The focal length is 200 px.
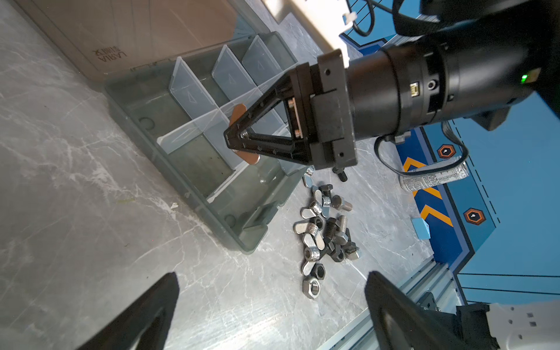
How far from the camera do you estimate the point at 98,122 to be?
0.196 m

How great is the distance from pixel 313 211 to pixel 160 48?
31.0 cm

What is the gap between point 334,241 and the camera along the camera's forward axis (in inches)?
13.11

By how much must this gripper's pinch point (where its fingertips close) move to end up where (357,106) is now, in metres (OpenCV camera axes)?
(0.058, -0.092, 0.037)

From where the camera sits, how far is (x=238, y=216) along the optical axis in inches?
9.90

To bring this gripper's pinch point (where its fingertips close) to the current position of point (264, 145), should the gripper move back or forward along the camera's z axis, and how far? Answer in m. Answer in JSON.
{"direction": "forward", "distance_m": 0.067}

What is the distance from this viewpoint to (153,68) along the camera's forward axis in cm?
19.8

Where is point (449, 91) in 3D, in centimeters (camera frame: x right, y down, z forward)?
(10.7, -4.6, 11.9)

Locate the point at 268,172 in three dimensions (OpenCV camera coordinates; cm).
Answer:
(-0.7, 0.0, 30.4)

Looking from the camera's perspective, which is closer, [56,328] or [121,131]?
[56,328]

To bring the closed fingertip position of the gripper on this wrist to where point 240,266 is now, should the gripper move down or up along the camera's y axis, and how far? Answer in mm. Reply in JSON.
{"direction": "down", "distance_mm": 55}

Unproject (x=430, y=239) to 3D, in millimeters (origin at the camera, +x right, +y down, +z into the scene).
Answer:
(531, 211, 659)

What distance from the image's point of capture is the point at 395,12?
128 millimetres

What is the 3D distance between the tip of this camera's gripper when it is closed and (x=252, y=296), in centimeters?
16.6

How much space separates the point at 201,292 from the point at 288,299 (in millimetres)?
117

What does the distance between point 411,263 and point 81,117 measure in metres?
0.664

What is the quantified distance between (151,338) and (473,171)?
2.704 ft

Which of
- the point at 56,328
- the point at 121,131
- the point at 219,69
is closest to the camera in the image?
the point at 56,328

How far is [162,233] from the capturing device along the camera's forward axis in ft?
0.654

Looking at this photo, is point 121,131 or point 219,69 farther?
point 219,69

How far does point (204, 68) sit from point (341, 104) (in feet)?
0.746

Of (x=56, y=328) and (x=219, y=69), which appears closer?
(x=56, y=328)

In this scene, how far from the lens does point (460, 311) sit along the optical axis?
36.7cm

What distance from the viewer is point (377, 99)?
0.420 feet

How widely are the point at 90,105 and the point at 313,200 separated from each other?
315 mm

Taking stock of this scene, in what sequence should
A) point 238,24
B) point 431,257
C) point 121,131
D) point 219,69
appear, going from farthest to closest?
1. point 431,257
2. point 238,24
3. point 219,69
4. point 121,131

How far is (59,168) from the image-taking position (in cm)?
16.9
